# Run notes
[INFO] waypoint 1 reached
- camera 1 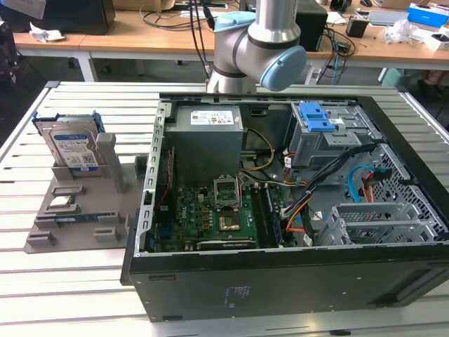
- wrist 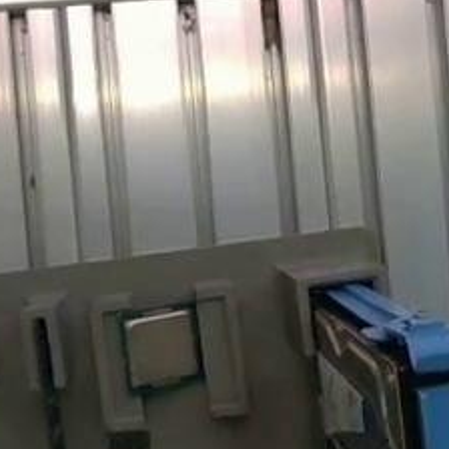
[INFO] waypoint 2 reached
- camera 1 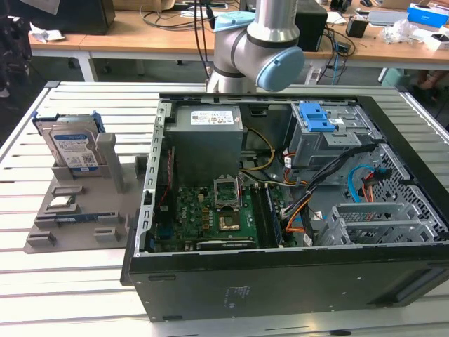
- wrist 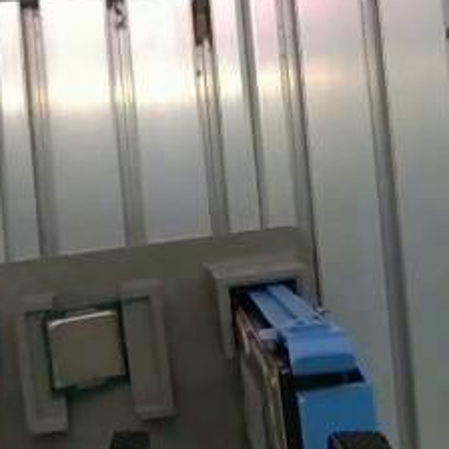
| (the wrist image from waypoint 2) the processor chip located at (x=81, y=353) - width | 3.2 cm |
